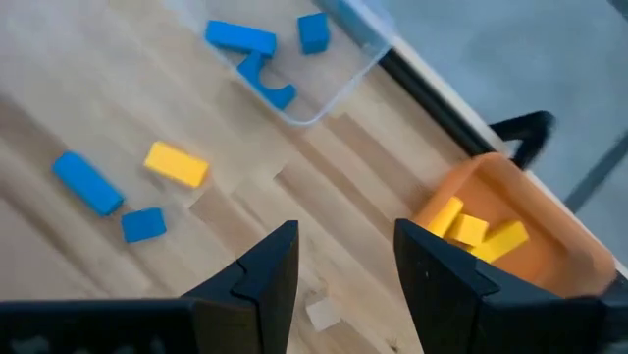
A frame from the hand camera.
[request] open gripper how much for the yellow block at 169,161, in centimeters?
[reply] About 3.1 cm across.
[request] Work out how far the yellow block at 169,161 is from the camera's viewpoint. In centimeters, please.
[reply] Approximately 34.7 cm.
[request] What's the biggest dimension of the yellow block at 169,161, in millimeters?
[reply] Best guess, 64 mm.
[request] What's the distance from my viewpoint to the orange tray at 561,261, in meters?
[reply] Maybe 0.382 m.
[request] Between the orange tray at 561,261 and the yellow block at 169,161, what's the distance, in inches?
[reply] roughly 18.7 in
